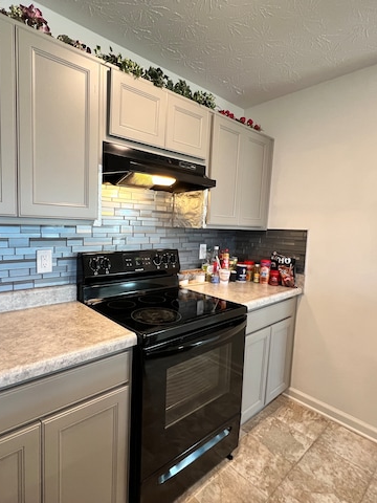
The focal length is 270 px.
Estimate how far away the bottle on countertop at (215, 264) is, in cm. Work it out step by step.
Opposite edges: (215, 245), (215, 283)
True size: about 32.2 cm
Size in pixels = 283 - 245 = 38 px
Depth = focal length * true size / size in pixels = 270 * 32.2 / 38 = 228.8 cm
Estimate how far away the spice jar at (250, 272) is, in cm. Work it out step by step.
Opposite edges: (249, 260), (251, 281)
True size: about 19.4 cm
Size in pixels = sqrt((251 - 249)^2 + (281 - 260)^2) = 21 px
Depth = focal length * true size / size in pixels = 270 * 19.4 / 21 = 249.4 cm
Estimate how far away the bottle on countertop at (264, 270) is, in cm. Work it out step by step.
Opposite edges: (266, 258), (263, 284)
True size: about 21.8 cm
Size in pixels = sqrt((266 - 263)^2 + (284 - 258)^2) = 26 px
Depth = focal length * true size / size in pixels = 270 * 21.8 / 26 = 226.4 cm
